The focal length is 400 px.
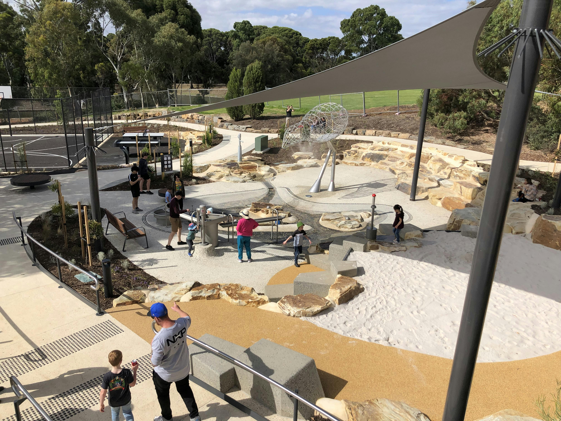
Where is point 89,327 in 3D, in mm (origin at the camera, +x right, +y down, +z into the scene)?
(-3098, 1904, 6559)

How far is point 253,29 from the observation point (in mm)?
78500

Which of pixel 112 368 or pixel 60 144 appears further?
pixel 60 144

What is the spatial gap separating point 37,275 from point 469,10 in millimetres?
8806

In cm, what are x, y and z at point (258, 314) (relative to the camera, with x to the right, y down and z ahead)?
(-39, 184, 714)

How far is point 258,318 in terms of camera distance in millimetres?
7016

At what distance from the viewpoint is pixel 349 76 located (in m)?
6.57

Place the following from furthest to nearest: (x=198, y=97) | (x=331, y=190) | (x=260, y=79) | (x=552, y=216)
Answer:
(x=198, y=97)
(x=260, y=79)
(x=331, y=190)
(x=552, y=216)

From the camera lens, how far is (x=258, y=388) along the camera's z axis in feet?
15.9

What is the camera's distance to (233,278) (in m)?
9.04

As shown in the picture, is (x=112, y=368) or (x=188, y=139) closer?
(x=112, y=368)

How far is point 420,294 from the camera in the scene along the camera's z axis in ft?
25.9

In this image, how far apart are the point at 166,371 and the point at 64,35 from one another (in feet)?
154

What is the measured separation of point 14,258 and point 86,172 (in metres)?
9.48

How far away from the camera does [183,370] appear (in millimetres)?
4363

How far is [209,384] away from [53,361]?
2.39 meters

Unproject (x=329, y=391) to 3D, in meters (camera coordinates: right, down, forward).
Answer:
(0.65, 2.40, 5.36)

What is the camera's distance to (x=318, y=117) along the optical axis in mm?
16266

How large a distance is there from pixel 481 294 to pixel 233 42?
7218 centimetres

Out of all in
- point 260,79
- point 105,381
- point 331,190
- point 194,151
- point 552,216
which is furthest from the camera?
point 260,79

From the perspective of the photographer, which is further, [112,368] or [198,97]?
[198,97]

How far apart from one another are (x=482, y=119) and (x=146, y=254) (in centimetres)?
2071

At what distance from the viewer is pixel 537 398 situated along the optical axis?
534cm
